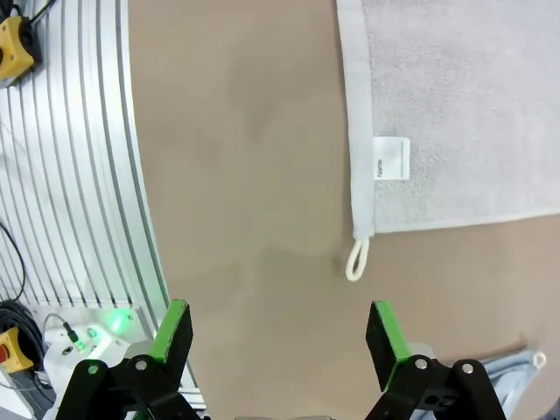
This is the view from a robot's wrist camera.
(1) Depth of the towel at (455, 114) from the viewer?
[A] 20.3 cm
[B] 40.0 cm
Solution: [A]
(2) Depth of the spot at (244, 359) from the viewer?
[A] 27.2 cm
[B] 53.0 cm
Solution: [A]
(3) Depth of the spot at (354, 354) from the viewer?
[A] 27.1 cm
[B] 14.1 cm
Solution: [A]
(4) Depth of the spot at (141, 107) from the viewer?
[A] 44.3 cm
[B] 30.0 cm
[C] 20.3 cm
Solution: [C]
